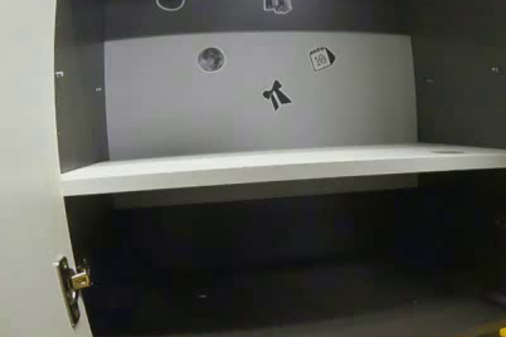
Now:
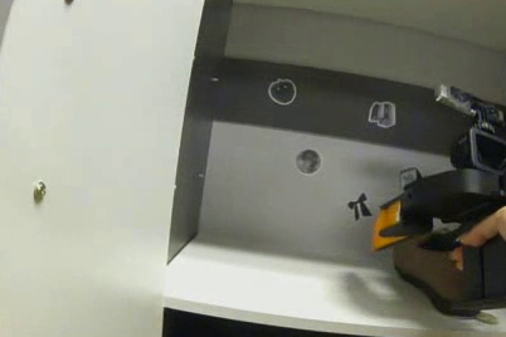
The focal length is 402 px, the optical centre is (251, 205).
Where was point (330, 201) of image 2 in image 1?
[243, 93]
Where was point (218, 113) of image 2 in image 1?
[108, 33]
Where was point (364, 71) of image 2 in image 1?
out of view
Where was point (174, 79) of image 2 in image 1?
out of view
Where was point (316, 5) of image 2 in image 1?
out of view
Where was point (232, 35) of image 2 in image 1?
out of view
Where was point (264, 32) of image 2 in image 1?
out of view
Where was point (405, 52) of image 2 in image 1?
out of view
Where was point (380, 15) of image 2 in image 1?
out of view
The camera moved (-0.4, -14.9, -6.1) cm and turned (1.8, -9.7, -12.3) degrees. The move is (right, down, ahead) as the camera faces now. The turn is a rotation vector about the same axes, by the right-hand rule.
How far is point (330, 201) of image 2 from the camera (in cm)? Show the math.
Same point in image 1: (243, 93)
Lens distortion: too large to triangulate
Depth ≈ 65.3 cm
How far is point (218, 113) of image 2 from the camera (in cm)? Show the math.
Same point in image 1: (108, 33)
Lens distortion: too large to triangulate
Depth ≈ 64.6 cm
